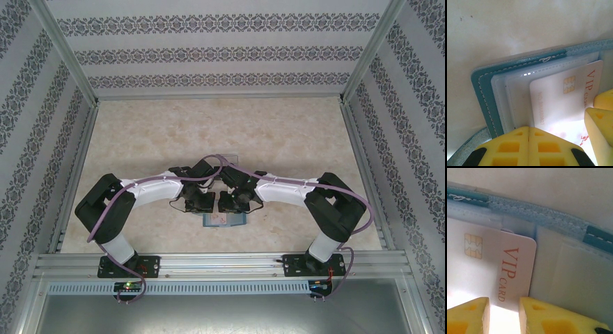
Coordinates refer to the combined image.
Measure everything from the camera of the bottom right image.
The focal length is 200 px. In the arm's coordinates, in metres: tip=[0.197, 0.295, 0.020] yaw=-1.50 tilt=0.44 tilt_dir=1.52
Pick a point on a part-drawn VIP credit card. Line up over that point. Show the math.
Part-drawn VIP credit card: at (457, 269)
Going straight down, the gripper lands at: (506, 304)
Error right in the picture: about -0.026 m
Error up in the picture: about 0.013 m
Picture right, in the arm's axes = (cos(yaw), sin(yaw)) = (cos(-1.50), sin(-1.50)) = (0.071, -0.997)
Picture up, in the arm's axes = (-sin(yaw), cos(yaw)) = (0.997, 0.071)
Move = error right * picture right + error up * picture up = -0.026 * (0.071, -0.997) + 0.013 * (0.997, 0.071) = (0.011, 0.027) m
Target = tip + move = (0.197, 0.295) + (0.011, 0.027) = (0.208, 0.322) m
Distance to move = sqrt(0.011^2 + 0.027^2) = 0.029 m
Lined up already (within 0.02 m)? 0.029 >= 0.02, so no
